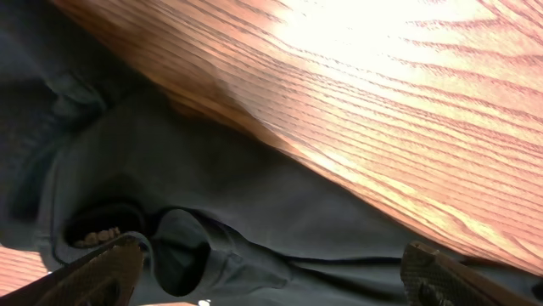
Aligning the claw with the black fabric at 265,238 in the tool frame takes 0.6 centimeters left and 9.0 centimeters down.
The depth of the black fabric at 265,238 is 22.7 centimeters.
